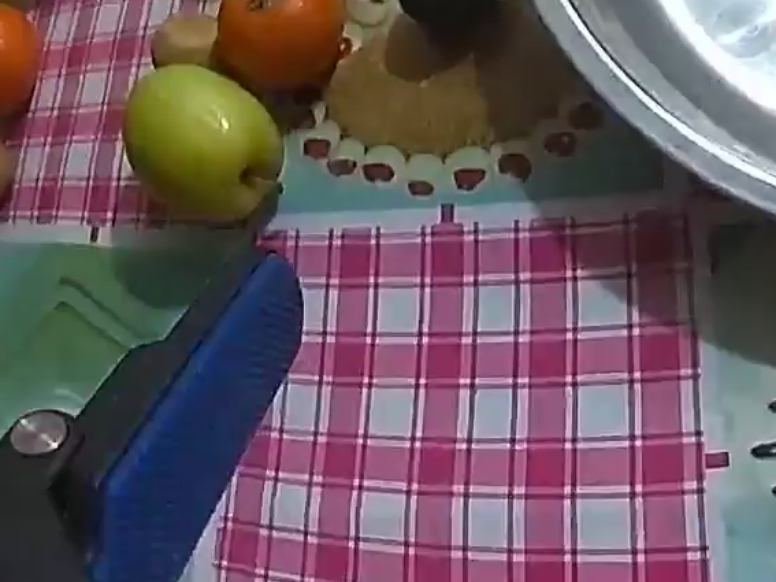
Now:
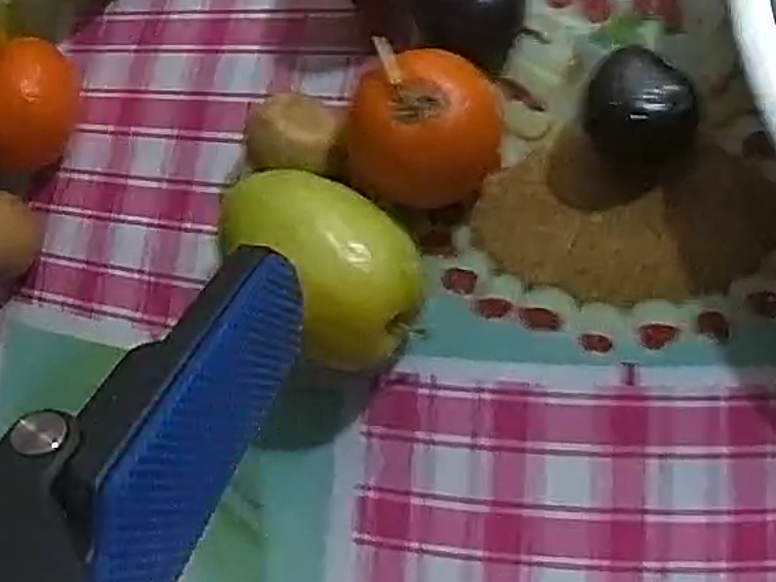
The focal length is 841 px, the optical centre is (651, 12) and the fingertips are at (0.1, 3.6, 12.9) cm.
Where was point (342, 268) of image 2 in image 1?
[206, 131]
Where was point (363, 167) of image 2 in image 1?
[233, 58]
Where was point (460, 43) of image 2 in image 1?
out of view
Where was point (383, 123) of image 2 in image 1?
[240, 17]
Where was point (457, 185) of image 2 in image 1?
[307, 66]
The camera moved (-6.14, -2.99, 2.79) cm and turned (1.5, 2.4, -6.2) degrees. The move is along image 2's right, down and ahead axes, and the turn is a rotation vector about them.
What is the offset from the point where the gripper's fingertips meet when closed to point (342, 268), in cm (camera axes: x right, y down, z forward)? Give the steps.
Same point in image 1: (206, 131)
Lens distortion: too large to triangulate
Estimated depth ≈ 15.5 cm
Right of the camera ≈ -6.2 cm
Down from the camera ≈ 5.1 cm
Offset = (right, down, depth) - fingertips = (-6.2, 5.1, 15.5) - (0.1, 3.6, 12.9) = (-6.3, 1.5, 2.6) cm
Between the fingers? no
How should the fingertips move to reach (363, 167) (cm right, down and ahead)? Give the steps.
Same point in image 1: (233, 58)
Lens distortion: too large to triangulate
Estimated depth ≈ 17.8 cm
Right of the camera ≈ -6.4 cm
Down from the camera ≈ 3.5 cm
Offset = (right, down, depth) - fingertips = (-6.4, 3.5, 17.8) - (0.1, 3.6, 12.9) = (-6.5, -0.1, 4.9) cm
Between the fingers? no
